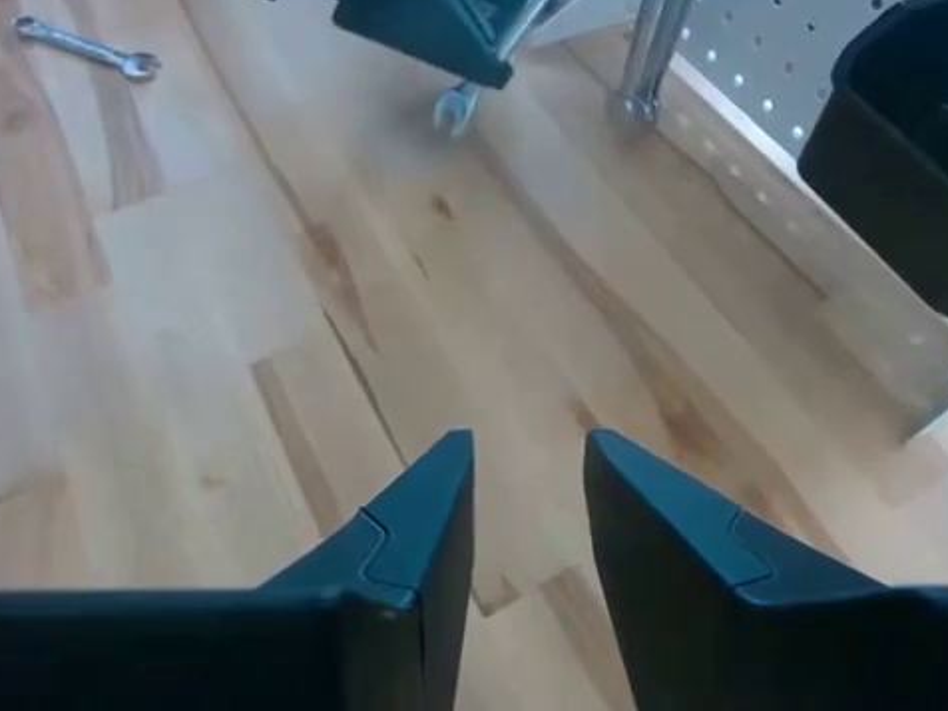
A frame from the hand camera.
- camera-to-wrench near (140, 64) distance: 41 cm
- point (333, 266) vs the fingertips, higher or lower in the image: higher
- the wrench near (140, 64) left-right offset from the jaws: left: 24 cm
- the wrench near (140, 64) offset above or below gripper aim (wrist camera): up: 8 cm
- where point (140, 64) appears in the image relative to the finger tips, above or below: above
